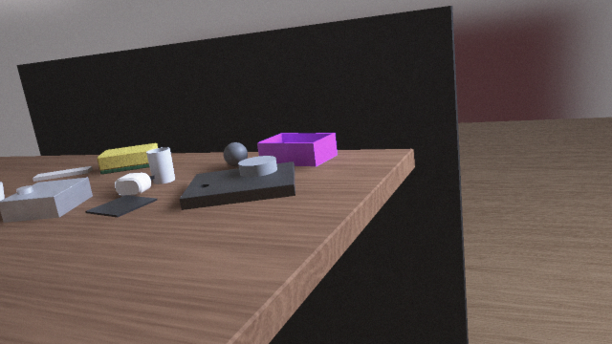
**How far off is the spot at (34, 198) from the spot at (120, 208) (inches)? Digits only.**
4.1

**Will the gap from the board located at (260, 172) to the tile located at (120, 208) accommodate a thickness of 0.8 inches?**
Yes

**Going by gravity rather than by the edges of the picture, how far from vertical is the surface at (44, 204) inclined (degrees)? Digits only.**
0

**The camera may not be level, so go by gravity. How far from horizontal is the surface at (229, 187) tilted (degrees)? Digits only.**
1

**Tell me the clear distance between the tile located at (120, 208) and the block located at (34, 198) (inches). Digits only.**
1.2

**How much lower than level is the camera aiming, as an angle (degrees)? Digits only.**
15

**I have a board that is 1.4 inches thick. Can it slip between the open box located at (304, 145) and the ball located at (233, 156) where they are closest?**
No

